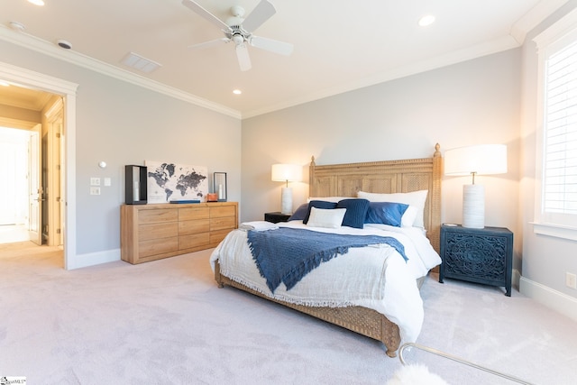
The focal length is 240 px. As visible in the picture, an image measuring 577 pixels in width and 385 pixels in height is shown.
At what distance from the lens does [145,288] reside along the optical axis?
258 cm

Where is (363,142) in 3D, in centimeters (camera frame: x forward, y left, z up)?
(382, -119, 78)

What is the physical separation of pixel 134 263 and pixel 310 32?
3.74 m

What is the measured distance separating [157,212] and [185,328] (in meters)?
2.30

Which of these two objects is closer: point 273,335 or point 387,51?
point 273,335

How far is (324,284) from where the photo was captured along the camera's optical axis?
1.82 meters

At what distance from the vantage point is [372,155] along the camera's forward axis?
373 cm

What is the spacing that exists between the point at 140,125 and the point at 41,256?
2.55 m

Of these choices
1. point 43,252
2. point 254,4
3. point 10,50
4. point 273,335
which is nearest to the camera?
point 273,335

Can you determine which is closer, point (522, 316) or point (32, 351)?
point (32, 351)

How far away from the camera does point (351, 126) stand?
3.95m

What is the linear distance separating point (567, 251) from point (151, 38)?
182 inches

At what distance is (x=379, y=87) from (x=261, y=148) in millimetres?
2505

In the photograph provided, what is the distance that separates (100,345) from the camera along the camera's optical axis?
1.63m

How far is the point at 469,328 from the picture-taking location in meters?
1.86

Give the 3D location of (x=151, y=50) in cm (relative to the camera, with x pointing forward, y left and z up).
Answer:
(302, 172, 178)

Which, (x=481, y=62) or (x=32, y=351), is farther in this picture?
(x=481, y=62)

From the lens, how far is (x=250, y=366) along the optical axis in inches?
57.2

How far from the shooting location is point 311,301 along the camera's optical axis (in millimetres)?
1871

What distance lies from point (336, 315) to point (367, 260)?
49cm

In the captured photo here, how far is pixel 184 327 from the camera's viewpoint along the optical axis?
6.08 ft

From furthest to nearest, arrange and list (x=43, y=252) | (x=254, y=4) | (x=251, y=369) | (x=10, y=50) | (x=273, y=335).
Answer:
(x=43, y=252) > (x=10, y=50) > (x=254, y=4) > (x=273, y=335) > (x=251, y=369)

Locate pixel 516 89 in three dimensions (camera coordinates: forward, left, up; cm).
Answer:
(274, -258, 116)
